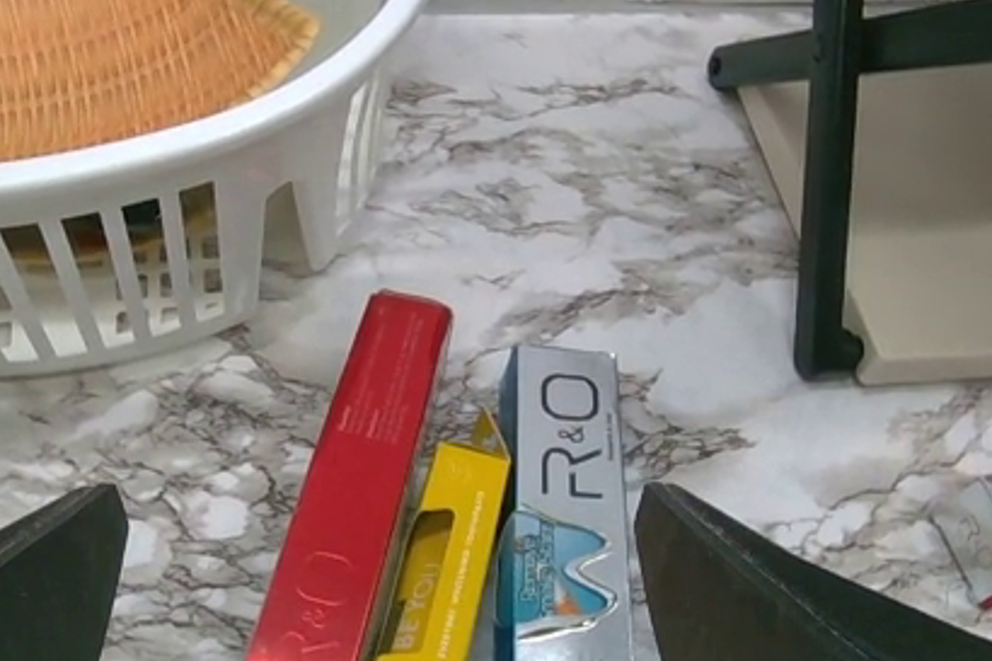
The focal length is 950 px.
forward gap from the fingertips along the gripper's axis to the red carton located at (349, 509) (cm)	12.5
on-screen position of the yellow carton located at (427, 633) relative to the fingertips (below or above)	below
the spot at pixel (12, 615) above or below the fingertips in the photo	below
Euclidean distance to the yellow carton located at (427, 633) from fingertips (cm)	23.0
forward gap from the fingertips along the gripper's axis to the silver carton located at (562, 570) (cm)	10.8
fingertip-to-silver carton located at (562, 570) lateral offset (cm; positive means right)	+6.8
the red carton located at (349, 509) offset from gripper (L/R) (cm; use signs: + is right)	-1.8
